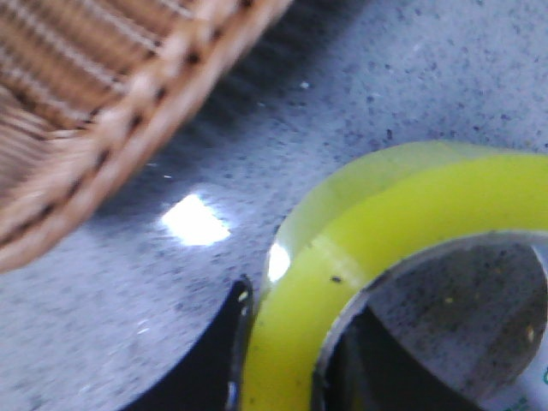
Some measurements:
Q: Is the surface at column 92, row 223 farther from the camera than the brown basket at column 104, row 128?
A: yep
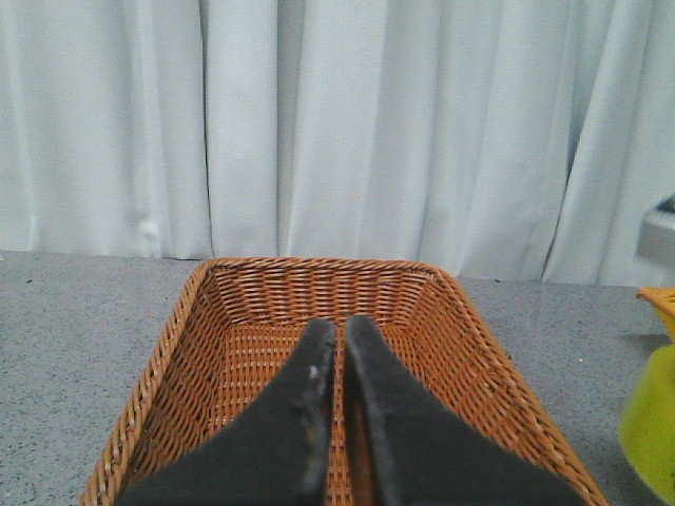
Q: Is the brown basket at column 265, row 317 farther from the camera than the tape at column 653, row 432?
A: yep
